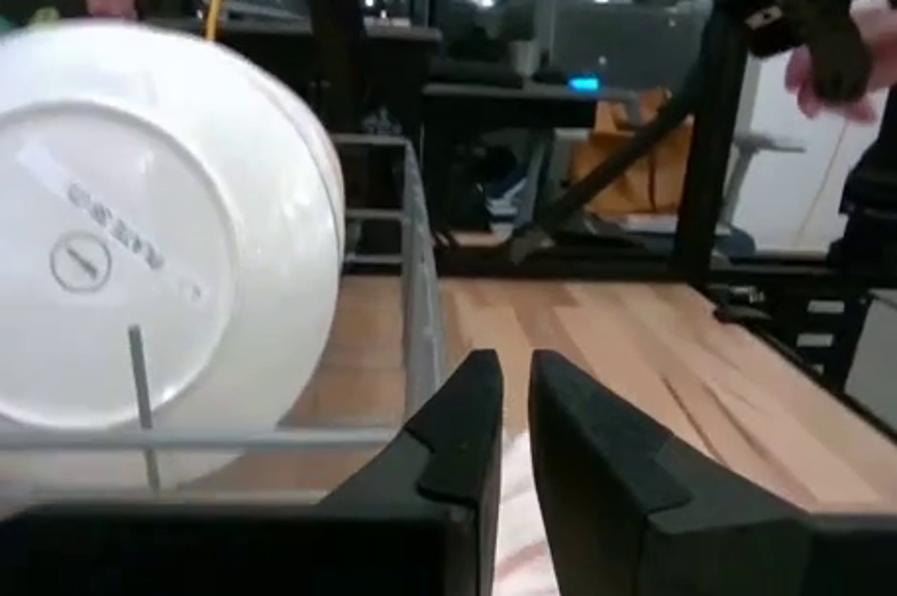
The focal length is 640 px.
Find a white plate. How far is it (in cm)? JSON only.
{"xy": [97, 134], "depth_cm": 26.8}
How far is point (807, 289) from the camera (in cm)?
75.3
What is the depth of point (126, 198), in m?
0.270
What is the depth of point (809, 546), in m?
0.034
